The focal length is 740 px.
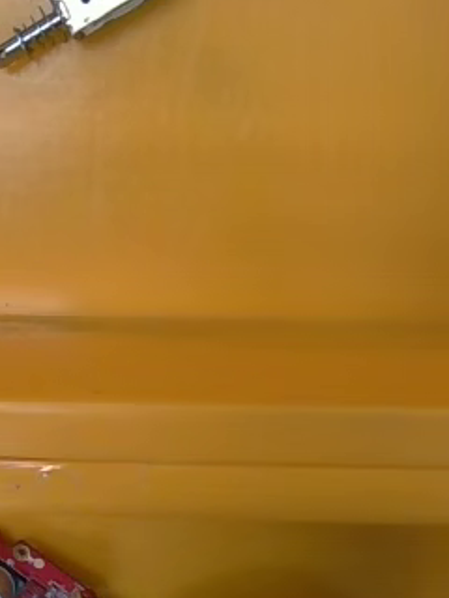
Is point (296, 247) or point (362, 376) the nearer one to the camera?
point (362, 376)

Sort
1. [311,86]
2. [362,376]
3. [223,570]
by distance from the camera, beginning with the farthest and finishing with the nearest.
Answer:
[223,570] → [311,86] → [362,376]

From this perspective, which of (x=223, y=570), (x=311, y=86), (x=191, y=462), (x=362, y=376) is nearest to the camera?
(x=191, y=462)

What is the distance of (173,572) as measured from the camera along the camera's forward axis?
0.818ft

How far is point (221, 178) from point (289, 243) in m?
0.029

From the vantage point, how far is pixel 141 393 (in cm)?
17.6

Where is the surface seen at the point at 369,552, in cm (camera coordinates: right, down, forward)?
(5.0, 8.8, 25.6)

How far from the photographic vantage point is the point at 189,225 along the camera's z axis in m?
0.228

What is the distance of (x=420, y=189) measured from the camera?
0.768 ft

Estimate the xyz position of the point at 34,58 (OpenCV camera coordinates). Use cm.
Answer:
(-5.5, -6.9, 21.2)

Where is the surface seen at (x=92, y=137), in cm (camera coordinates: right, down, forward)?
(-3.9, -4.8, 21.9)

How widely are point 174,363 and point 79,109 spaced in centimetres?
8.1

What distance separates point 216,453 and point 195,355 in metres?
0.039

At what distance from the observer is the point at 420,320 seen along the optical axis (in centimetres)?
24.3

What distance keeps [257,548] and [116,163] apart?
0.137 m

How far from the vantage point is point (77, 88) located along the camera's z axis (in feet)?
0.707

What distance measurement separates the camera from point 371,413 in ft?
0.581

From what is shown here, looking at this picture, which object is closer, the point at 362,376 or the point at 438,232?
the point at 362,376

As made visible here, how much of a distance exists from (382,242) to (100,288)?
88mm

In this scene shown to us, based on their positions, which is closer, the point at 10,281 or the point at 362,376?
the point at 362,376

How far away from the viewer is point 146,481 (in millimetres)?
174

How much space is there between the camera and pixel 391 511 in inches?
7.22
